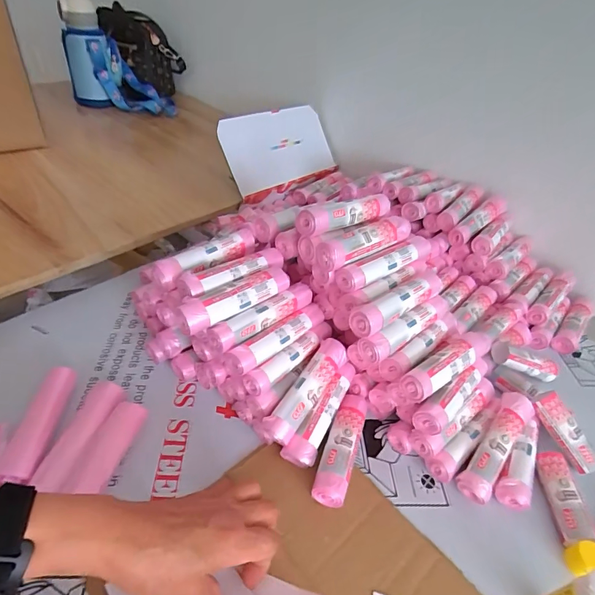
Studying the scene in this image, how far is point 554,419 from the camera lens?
16.69 inches

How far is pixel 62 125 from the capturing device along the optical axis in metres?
0.84

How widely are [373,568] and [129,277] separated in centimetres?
46.5

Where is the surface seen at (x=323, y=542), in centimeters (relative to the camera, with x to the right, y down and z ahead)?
(2.2, 21.1, 34.9)

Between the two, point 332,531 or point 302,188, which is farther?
point 302,188

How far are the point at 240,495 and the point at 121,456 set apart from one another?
136mm

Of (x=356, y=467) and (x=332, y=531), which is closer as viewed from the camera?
(x=332, y=531)

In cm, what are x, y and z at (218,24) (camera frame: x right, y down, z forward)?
(-12.7, -43.8, 65.2)

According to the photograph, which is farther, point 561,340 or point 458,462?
point 561,340

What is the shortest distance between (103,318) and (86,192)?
25.0cm

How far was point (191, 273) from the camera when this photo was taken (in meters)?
0.39

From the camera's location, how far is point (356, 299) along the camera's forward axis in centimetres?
40.3

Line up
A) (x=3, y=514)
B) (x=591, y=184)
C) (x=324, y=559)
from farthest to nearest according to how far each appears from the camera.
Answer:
1. (x=591, y=184)
2. (x=324, y=559)
3. (x=3, y=514)

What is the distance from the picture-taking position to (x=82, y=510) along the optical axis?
265 millimetres

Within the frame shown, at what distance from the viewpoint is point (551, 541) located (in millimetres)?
367

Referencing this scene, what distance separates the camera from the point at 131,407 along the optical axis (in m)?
0.41

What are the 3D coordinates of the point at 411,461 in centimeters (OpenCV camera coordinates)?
(11.8, 17.0, 42.0)

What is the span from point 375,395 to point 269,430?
0.12m

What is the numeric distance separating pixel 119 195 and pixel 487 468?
628mm

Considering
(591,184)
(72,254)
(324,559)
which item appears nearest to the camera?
(324,559)

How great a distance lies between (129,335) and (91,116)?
0.64m

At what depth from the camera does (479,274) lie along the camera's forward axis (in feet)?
1.96

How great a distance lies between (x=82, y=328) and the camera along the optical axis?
0.52 meters
